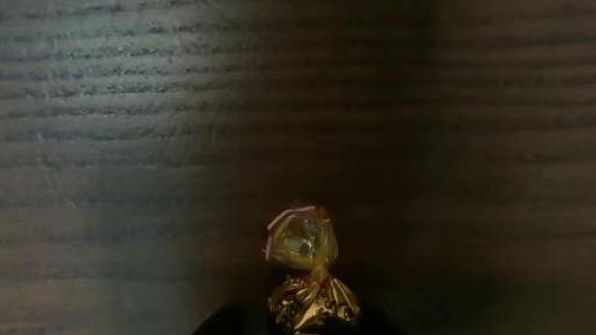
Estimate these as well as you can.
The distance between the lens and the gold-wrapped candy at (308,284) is 76mm.
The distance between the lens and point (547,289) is 89mm.
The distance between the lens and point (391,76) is 79mm.
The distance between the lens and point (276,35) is 77mm.
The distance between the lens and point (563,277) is 89mm.
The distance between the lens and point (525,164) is 83mm.
